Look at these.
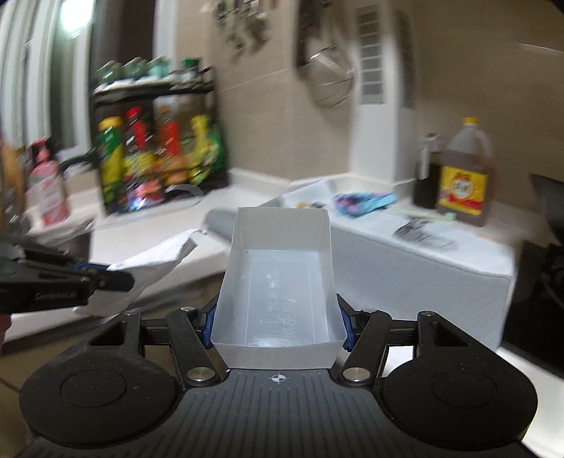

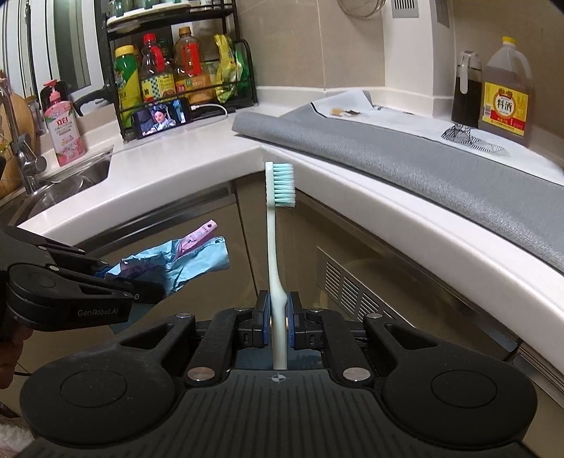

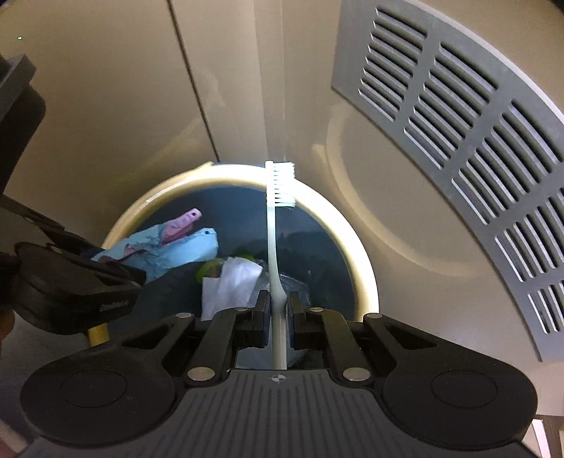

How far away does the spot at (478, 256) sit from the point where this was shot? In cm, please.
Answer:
12.8 cm.
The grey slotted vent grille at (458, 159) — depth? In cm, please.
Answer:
11.1 cm.
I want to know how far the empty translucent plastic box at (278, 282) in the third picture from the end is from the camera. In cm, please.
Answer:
15.2 cm.
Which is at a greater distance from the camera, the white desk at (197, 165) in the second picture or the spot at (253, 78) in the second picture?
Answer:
The spot at (253, 78) in the second picture.
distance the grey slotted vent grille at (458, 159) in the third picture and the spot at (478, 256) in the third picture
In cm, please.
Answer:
6.2 cm.
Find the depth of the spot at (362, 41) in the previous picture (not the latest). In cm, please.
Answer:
49.7 cm.
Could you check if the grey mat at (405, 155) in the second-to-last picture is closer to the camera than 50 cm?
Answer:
Yes.
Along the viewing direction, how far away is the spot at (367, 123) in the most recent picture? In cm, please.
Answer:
16.1 cm.
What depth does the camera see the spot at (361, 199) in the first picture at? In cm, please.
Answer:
54.1 cm.
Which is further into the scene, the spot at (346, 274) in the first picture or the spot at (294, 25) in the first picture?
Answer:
The spot at (294, 25) in the first picture.
